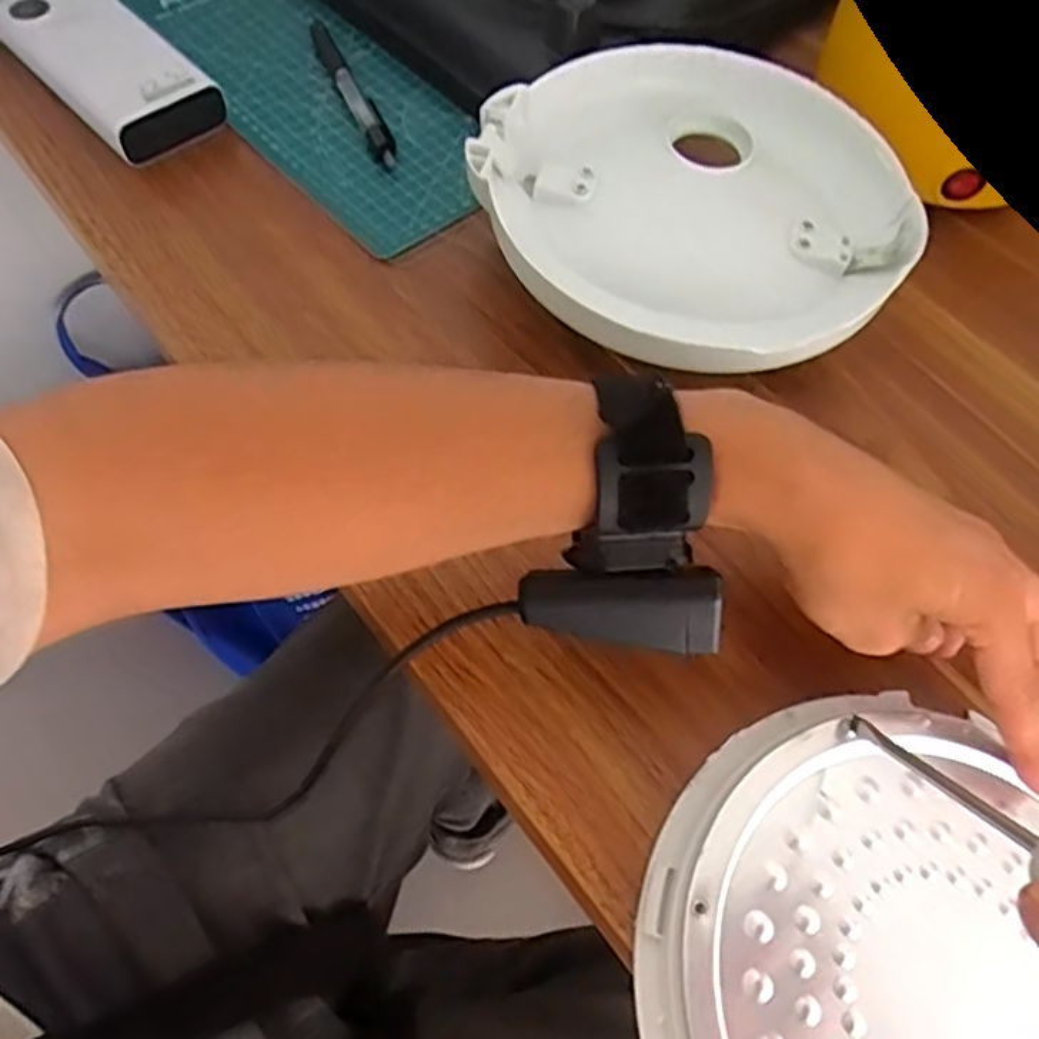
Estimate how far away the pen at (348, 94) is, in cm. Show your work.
Edge pixels: (313, 22), (394, 166)
Actual span parallel to the image plane ≈ 9.8 cm
Span in pixels = √((394 - 313)² + (166 - 22)²) = 165 px
Focal length ≈ 790 px
Depth = focal length · actual span / span in pixels = 790 · 9.8 / 165 = 46.9 cm
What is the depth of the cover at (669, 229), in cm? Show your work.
Edge pixels: (478, 202), (922, 205)
Actual span parallel to the image plane ≈ 22.7 cm
Span in pixels = √((922 - 478)² + (205 - 202)²) = 444 px
Depth = focal length · actual span / span in pixels = 790 · 22.7 / 444 = 40.4 cm
